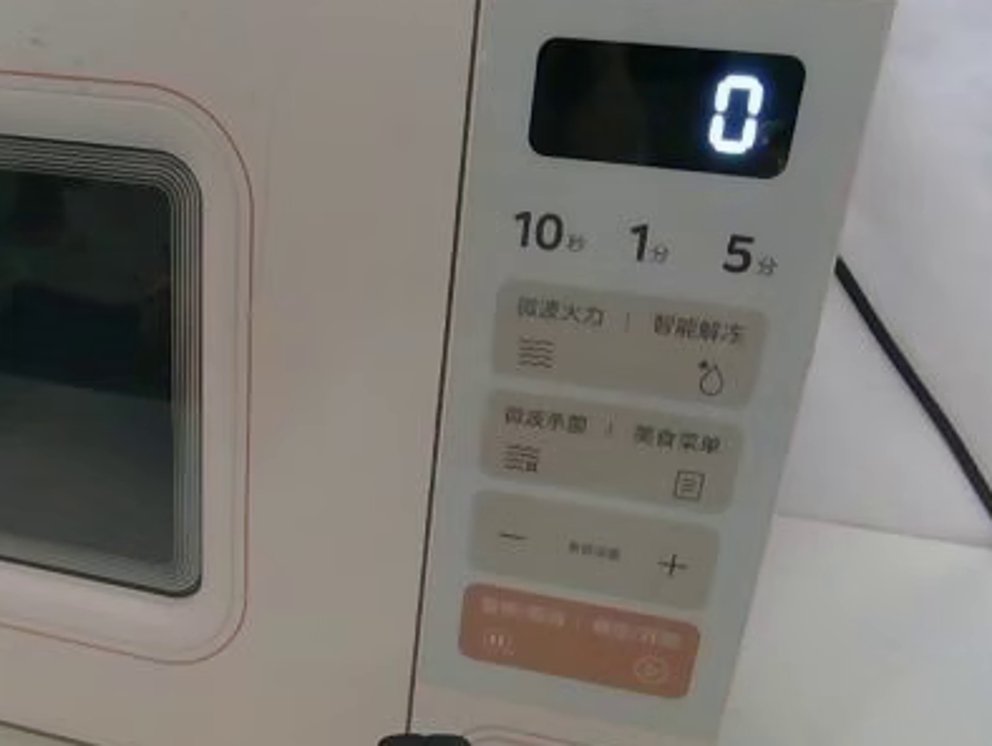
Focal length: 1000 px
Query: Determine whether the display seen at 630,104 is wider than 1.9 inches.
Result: No.
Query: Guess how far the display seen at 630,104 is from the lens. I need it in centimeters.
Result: 20.5 centimeters.
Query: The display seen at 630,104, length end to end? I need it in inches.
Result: 2.1 inches.
